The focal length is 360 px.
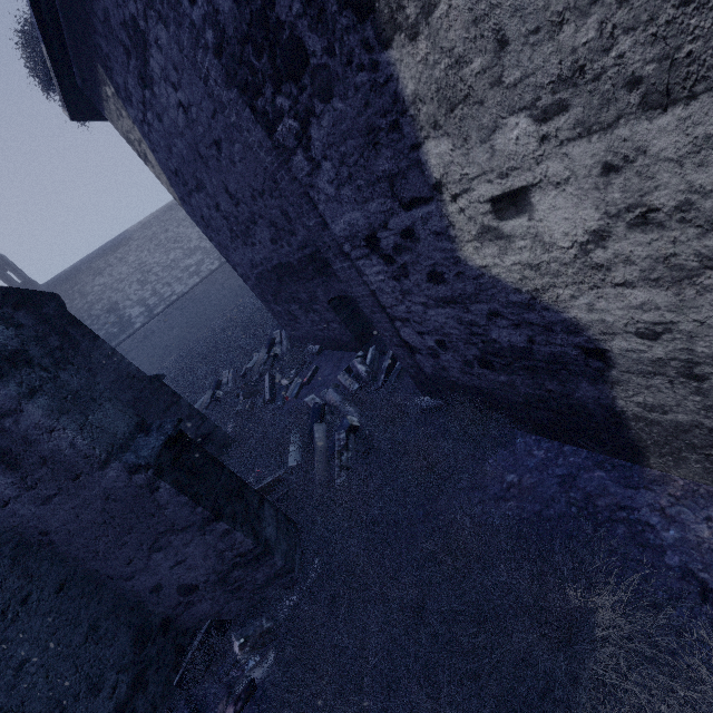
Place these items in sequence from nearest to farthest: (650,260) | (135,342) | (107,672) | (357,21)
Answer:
1. (650,260)
2. (357,21)
3. (107,672)
4. (135,342)

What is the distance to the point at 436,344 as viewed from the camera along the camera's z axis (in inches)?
147

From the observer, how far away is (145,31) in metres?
4.44

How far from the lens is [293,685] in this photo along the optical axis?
2699 millimetres

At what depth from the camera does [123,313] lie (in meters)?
25.0

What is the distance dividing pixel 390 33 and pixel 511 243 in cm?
130

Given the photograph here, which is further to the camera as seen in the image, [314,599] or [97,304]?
[97,304]

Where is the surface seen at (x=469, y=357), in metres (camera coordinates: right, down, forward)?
(1.10, 0.01, 3.46)

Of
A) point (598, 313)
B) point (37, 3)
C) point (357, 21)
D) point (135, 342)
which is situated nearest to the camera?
point (357, 21)

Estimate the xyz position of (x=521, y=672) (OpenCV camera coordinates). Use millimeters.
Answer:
(1034, 1974, 2229)

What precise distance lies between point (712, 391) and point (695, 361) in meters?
0.23

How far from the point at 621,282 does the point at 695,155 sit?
0.68 m

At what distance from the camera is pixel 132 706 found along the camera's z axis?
312 centimetres

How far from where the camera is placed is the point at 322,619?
3.12 meters

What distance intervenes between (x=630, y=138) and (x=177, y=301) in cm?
2809

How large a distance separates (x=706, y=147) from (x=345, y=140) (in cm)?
200

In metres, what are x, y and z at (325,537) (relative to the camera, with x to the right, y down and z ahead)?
(-0.31, 1.85, 3.64)

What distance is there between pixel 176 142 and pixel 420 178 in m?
5.70

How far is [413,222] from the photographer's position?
268 cm

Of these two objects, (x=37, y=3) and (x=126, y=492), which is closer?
(x=126, y=492)

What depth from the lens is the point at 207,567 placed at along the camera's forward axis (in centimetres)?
341

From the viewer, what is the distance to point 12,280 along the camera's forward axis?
83.8 feet

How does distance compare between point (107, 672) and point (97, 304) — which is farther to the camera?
point (97, 304)
